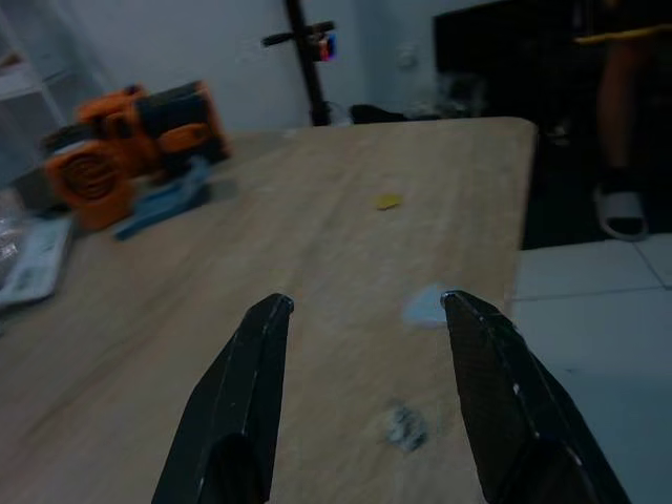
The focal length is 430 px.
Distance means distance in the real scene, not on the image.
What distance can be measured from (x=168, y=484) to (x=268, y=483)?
0.076 ft

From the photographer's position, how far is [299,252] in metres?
0.343

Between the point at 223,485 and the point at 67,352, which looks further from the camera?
the point at 67,352

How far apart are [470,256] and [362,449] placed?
0.477ft

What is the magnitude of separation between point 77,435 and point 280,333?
0.239 m

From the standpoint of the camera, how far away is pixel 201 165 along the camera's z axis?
0.492 meters

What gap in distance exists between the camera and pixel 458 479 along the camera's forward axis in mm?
187

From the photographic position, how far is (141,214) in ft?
1.483

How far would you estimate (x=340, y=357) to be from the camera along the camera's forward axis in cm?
25.5

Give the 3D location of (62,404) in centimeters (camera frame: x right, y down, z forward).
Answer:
(-18.4, 10.1, 28.2)

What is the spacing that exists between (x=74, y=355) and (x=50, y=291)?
0.111m

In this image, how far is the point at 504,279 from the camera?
267mm

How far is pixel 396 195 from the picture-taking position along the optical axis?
369 millimetres

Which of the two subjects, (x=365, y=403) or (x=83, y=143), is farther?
(x=83, y=143)

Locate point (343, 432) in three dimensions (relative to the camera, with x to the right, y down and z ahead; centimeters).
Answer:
(0.1, 9.2, 21.8)

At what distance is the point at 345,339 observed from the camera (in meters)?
0.264

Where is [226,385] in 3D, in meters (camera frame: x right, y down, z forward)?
(-0.020, 0.023, 0.073)

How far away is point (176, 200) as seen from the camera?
0.453 m

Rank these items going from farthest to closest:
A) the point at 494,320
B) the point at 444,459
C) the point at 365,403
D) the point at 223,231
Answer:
1. the point at 223,231
2. the point at 365,403
3. the point at 444,459
4. the point at 494,320

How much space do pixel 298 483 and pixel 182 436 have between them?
161 mm

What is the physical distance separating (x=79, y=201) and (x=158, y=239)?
0.120m

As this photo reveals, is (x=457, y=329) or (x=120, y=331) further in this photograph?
(x=120, y=331)

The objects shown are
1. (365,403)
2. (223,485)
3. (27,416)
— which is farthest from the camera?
(27,416)
